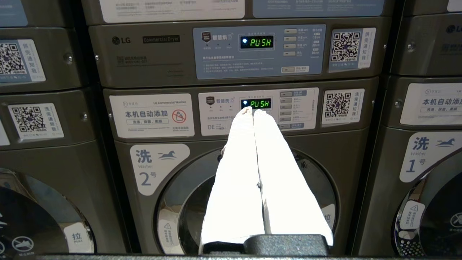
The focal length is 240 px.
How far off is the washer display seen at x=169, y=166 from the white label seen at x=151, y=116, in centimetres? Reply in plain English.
distance from the white label seen at x=151, y=116 to the washer display seen at x=169, y=166 is roughly 13.8 centimetres
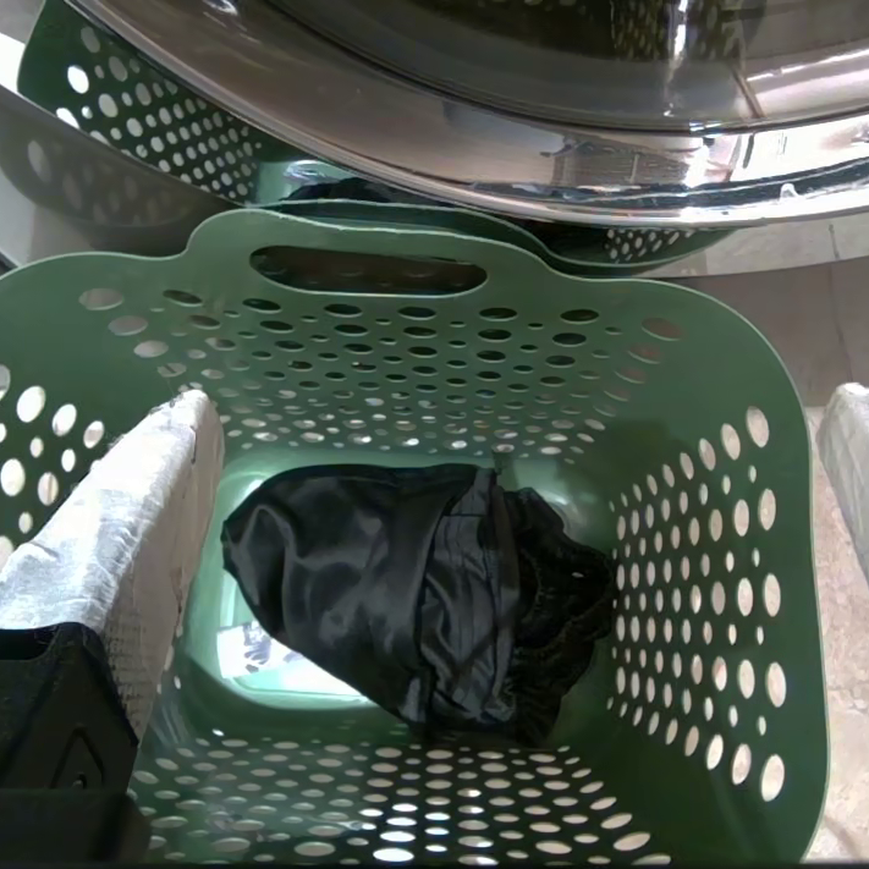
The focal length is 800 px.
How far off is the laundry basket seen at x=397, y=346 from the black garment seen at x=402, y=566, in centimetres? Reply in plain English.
distance from the black garment seen at x=402, y=566 to the laundry basket seen at x=397, y=346 is roughly 15.6 centimetres
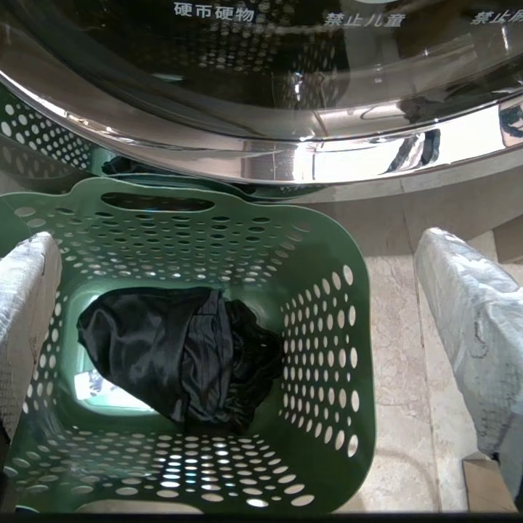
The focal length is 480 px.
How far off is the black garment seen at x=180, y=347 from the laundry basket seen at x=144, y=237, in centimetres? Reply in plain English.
distance from the laundry basket seen at x=144, y=237 to the black garment seen at x=180, y=347 is roughly 15.1 centimetres
